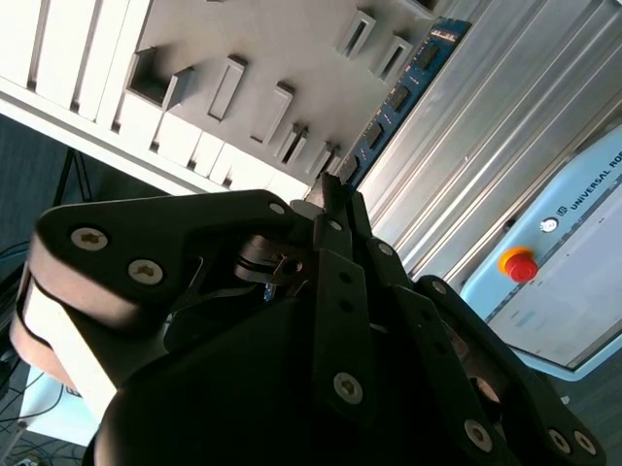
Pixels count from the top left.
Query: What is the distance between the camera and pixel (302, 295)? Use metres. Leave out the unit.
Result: 0.097
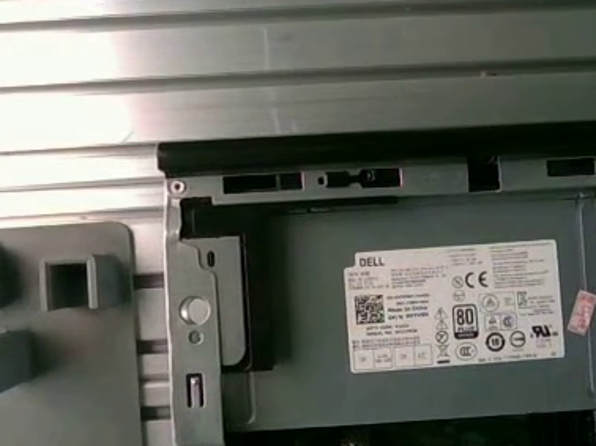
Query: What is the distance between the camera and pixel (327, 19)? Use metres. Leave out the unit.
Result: 0.389
